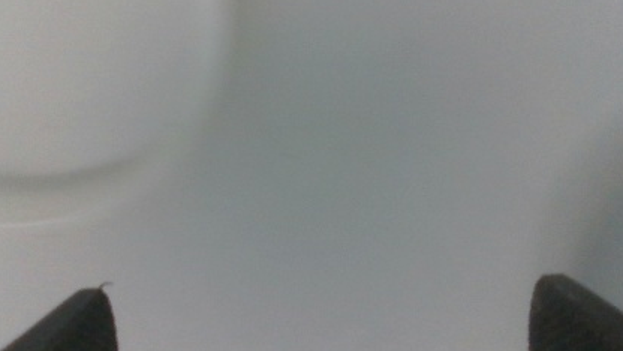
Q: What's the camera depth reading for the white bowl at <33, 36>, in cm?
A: About 30 cm.
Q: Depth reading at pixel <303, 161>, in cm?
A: About 30 cm.
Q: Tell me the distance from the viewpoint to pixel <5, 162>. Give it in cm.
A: About 30 cm.
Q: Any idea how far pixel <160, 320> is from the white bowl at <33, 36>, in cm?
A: About 14 cm.
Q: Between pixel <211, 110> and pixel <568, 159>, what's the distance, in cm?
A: About 16 cm.
